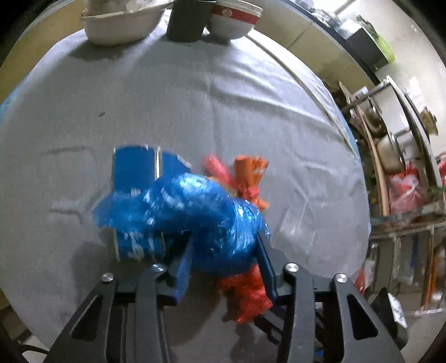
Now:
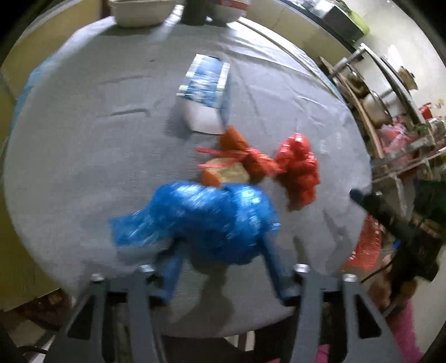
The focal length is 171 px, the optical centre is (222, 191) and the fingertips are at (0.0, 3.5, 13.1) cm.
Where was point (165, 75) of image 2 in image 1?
[109, 147]
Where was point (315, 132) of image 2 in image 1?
[307, 223]
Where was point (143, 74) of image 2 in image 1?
[85, 144]
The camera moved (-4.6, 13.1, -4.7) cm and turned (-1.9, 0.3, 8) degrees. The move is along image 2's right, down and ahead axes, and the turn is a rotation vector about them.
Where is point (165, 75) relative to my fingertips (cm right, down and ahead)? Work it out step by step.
Match in image 1: (109, 147)
Lens distortion: too large to triangulate
Depth ≈ 19.4 cm
Right of the camera ≈ -8.1 cm
Down from the camera ≈ -16.5 cm
Offset = (right, down, depth) - fingertips = (-8.1, -16.5, 19.4) - (0.0, 3.5, 13.1) = (-8.1, -20.0, 6.3) cm
Would the fingertips close on that exact spot? no
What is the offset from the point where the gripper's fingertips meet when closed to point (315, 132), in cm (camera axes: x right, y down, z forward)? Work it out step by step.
Match in image 1: (307, 223)
Lens distortion: too large to triangulate
Depth ≈ 27.5 cm
Right of the camera ≈ 17.4 cm
Down from the camera ≈ -11.1 cm
Offset = (right, down, depth) - fingertips = (17.4, -11.1, 27.5) - (0.0, 3.5, 13.1) = (17.4, -14.6, 14.4) cm
Would the fingertips close on that exact spot? no
